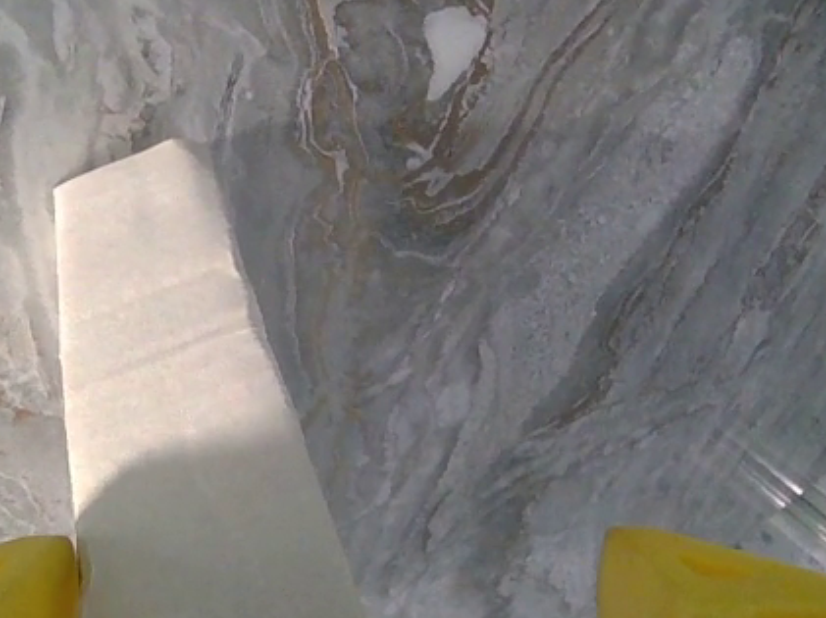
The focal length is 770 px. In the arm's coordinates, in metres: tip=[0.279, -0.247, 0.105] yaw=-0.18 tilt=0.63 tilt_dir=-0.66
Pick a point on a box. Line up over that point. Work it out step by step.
Box: at (177, 460)
Where the gripper would land: (82, 208)
Offset right in the image: about -0.010 m, ignoring height (the point only appears right of the landing spot because of the viewpoint)
Offset up in the image: about 0.007 m, ignoring height (the point only appears below the landing spot because of the viewpoint)
Image right, in the arm's axes = (cos(yaw), sin(yaw)) = (cos(-0.18), sin(-0.18)) = (0.984, -0.179)
Image up, in the arm's axes = (-sin(yaw), cos(yaw)) = (0.179, 0.984)
Move = offset right * image right + offset up * image up = -0.010 * (0.984, -0.179) + 0.007 * (0.179, 0.984) = (-0.009, 0.009) m
Target = tip + move = (0.279, -0.247) + (-0.009, 0.009) = (0.270, -0.238) m
Length of the move = sqrt((-0.009)^2 + 0.009^2) = 0.013 m
Lined up before the move (within 0.02 m)? 0.013 < 0.02, so yes
